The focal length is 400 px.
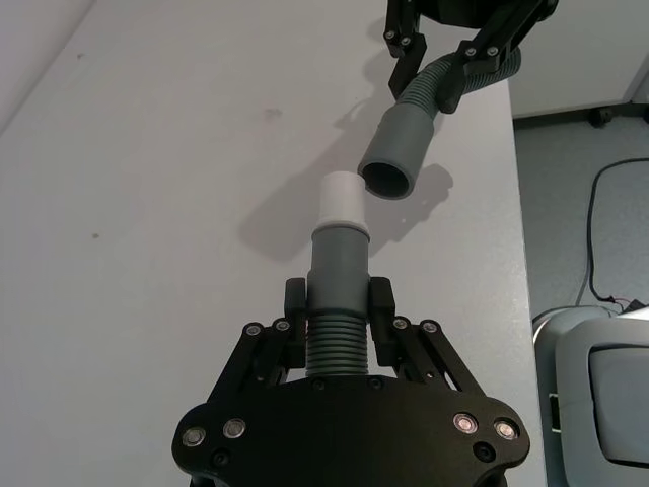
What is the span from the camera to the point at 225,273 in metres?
0.303

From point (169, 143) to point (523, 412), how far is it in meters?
0.358

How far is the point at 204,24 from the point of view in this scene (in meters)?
0.454

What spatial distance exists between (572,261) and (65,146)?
110.3 cm

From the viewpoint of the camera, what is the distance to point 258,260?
305 millimetres

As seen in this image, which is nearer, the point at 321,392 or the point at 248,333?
the point at 321,392

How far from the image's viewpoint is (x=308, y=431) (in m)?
0.102

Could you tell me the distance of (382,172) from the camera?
0.198 metres

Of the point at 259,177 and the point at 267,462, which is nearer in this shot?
the point at 267,462

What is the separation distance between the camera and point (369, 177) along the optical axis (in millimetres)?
199

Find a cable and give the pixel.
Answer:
[590,229]

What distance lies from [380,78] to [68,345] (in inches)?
13.46

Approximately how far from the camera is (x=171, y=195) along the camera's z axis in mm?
353

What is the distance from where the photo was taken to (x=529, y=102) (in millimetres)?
1149

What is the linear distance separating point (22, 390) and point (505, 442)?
0.315 metres

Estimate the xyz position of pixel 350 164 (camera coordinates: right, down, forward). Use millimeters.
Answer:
(22, -65, 325)

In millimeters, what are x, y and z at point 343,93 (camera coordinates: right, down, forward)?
(18, -139, 367)

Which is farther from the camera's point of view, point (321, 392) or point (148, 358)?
point (148, 358)
